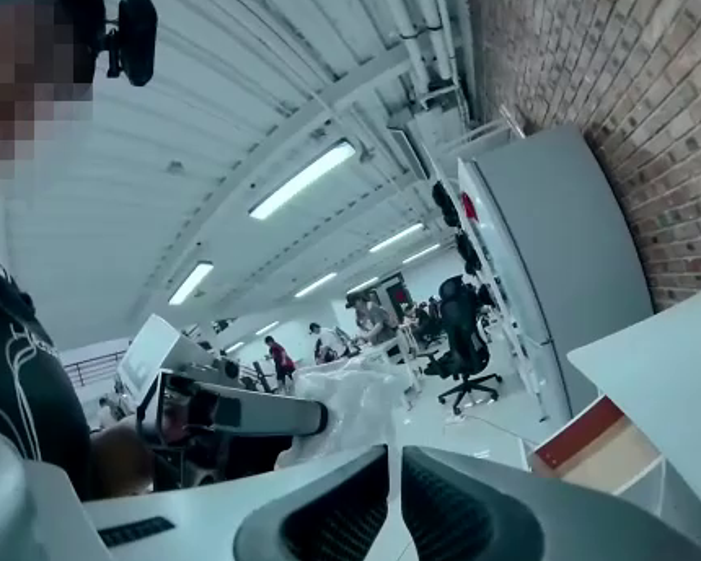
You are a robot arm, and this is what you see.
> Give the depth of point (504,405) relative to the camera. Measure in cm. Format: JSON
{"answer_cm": 163.9}
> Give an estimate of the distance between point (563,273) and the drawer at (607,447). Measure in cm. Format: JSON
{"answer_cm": 68.2}
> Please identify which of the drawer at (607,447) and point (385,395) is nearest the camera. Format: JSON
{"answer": "point (385,395)"}
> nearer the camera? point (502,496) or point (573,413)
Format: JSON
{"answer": "point (502,496)"}
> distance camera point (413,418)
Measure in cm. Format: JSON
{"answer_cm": 224.0}
